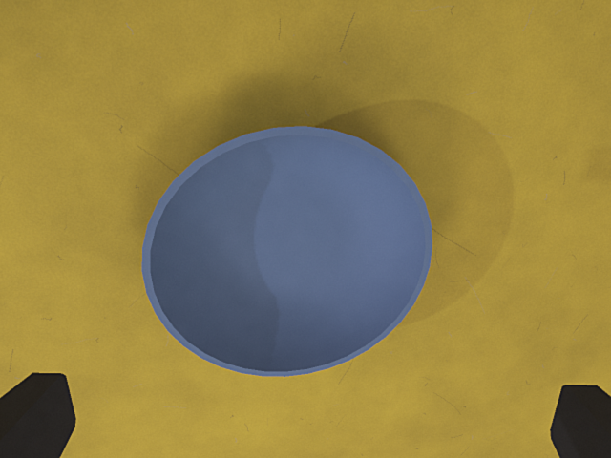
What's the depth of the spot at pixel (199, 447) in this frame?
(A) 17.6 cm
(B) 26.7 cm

B

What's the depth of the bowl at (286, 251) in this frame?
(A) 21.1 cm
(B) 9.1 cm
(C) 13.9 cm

A

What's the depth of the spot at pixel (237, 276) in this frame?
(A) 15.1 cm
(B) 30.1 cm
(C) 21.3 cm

C

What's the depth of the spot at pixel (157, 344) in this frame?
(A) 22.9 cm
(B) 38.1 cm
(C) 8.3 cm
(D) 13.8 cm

A

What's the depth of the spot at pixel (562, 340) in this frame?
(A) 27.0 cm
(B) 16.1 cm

A

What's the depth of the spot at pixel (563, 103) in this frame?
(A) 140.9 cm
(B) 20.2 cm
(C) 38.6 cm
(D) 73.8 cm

B

